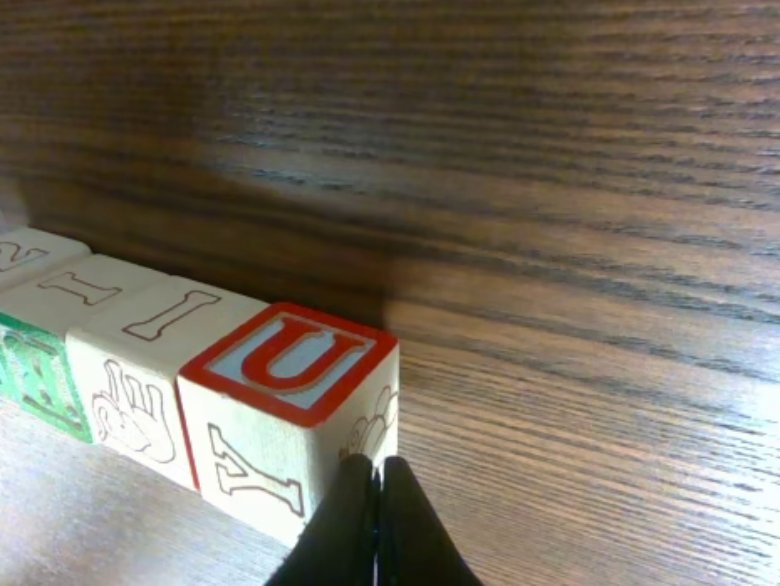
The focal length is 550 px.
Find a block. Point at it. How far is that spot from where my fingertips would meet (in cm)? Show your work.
Where the fingertips would meet: pixel (371, 481), depth ≈ 9.5 cm
Block: pixel (289, 390), depth ≈ 9.3 cm
Forward = object depth - fingertip depth = 9.3 - 9.5 = -0.2 cm
Right of the fingertips ≈ -1.4 cm
Down from the fingertips ≈ -1.6 cm
Straight-line distance = √(forward² + right² + down²) = √((-0.2)² + (-1.4)² + (-1.6)²) = 2.1 cm
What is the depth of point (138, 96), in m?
0.12
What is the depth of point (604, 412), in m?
0.10
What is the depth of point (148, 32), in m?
0.11
